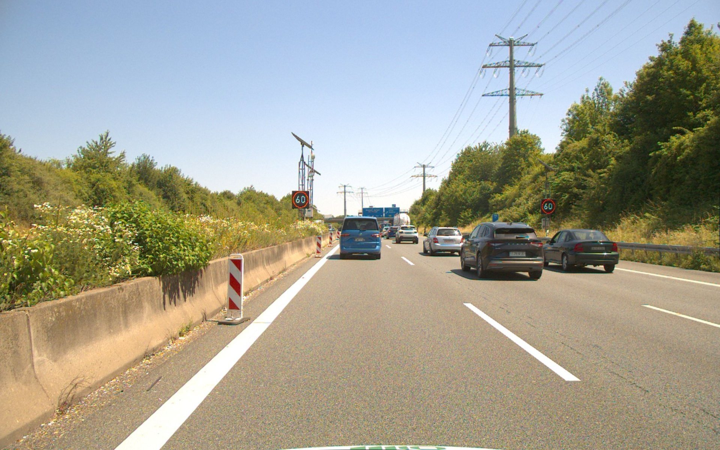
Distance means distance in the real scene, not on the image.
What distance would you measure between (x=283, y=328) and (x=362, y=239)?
18224 mm

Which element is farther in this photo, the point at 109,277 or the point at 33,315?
the point at 109,277

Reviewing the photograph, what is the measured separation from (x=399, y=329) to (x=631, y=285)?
30.5 ft

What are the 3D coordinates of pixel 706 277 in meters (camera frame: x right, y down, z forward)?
(10.06, 1.59, 17.89)

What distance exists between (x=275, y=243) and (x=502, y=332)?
12.3 metres

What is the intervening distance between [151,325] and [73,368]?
207 centimetres

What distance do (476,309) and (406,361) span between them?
14.5 feet

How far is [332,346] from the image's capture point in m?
7.60

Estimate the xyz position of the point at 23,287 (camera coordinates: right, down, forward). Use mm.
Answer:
(-2874, 526, 5087)

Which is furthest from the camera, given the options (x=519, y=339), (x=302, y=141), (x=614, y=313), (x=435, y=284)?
(x=302, y=141)

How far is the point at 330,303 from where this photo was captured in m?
11.9

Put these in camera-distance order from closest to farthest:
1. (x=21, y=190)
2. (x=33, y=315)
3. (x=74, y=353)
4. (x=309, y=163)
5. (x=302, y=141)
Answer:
(x=33, y=315) < (x=74, y=353) < (x=302, y=141) < (x=309, y=163) < (x=21, y=190)

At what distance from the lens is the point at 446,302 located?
11.8 metres

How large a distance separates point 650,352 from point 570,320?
8.13ft

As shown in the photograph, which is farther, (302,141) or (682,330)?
(302,141)

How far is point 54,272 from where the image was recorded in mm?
6324

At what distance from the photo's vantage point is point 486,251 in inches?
685

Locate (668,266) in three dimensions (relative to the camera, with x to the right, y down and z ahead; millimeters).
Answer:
(11432, 1622, 22906)

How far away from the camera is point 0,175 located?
47.4 m

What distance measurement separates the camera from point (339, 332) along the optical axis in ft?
28.1

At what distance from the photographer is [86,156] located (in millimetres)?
66782

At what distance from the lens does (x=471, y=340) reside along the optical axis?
7.98 m

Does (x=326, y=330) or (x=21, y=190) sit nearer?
(x=326, y=330)
